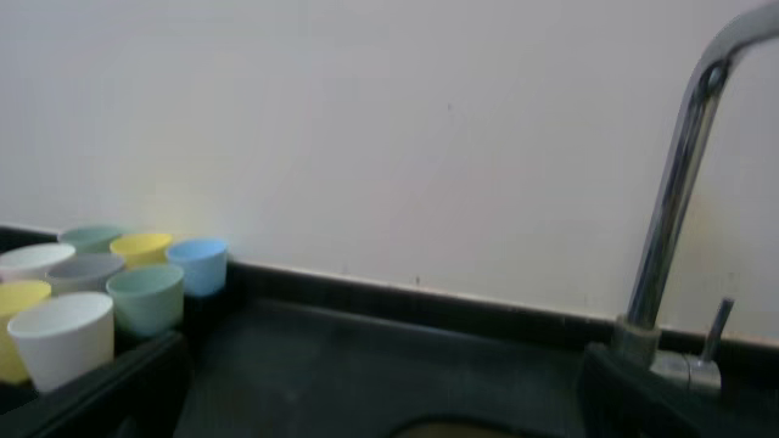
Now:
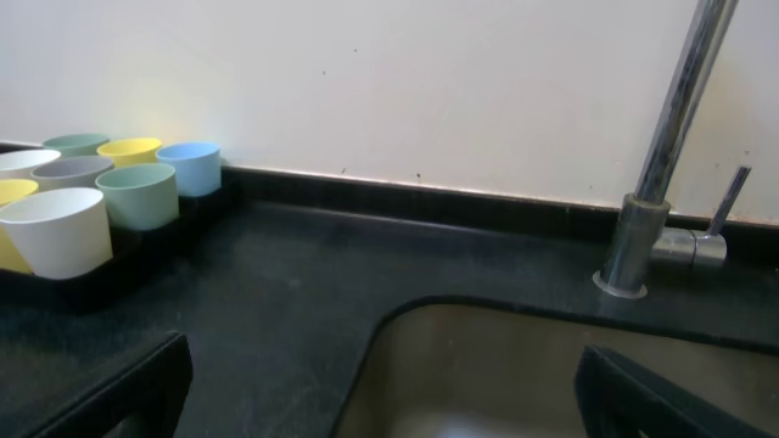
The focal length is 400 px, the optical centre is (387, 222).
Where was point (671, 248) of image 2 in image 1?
[665, 374]
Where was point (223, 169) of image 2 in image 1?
[228, 266]
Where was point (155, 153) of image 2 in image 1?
[165, 252]
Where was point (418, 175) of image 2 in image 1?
[417, 279]
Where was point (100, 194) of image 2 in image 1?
[110, 300]
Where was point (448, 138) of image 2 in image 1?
[446, 247]
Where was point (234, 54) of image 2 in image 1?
[248, 162]
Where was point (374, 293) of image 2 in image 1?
[371, 410]
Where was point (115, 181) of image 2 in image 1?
[124, 286]
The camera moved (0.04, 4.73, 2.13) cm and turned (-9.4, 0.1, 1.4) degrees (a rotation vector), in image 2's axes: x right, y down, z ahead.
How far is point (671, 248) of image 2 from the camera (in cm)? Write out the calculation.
In image 1: (665, 374)
Lens distortion: small
Without the rotation = (665, 374) rotated by (9.4, -0.1, -1.4) degrees = (654, 296)
Shift in y = 296 - 248 = 48 px
Pixels from centre = 296 - 222 = 74 px
Depth = (focal length * move down - pixels from centre * move ahead) / shift = (400 * 4.73 - 74 * 2.13) / 48 = (1892 - 157.62) / 48 = 1734.38 / 48 = 36.1 cm
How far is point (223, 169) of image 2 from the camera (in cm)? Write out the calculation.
In image 1: (228, 266)
Lens distortion: small
Without the rotation = (228, 266) rotated by (9.4, -0.1, -1.4) degrees = (228, 204)
Shift in y = 204 - 169 = 35 px
Pixels from centre = 204 - 222 = -18 px
Depth = (focal length * move down - pixels from centre * move ahead) / shift = (400 * 4.73 - (-18) * 2.13) / 35 = (1892 - (-38.34)) / 35 = 1930.34 / 35 = 55.2 cm
